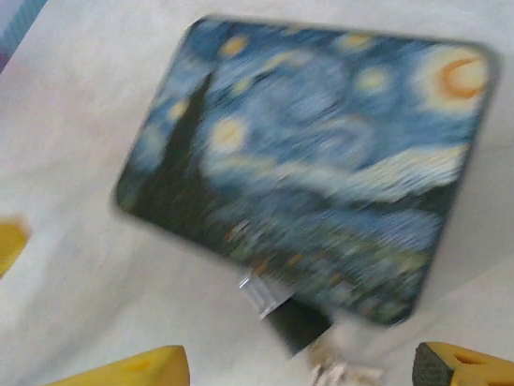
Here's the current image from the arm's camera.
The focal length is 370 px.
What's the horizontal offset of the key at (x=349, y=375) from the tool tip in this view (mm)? In the left-right direction, the key at (x=349, y=375) is displaced from the claw by 30 mm right.
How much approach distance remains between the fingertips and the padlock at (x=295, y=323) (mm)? The approach depth from the fingertips to the padlock at (x=295, y=323) is about 103 mm.
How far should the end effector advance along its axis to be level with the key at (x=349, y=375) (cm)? The gripper's remaining advance to be level with the key at (x=349, y=375) is 8.5 cm.
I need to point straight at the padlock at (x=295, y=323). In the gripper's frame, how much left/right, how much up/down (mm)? To center the padlock at (x=295, y=323) on the tool axis, the gripper moves 2 mm left and 76 mm down.
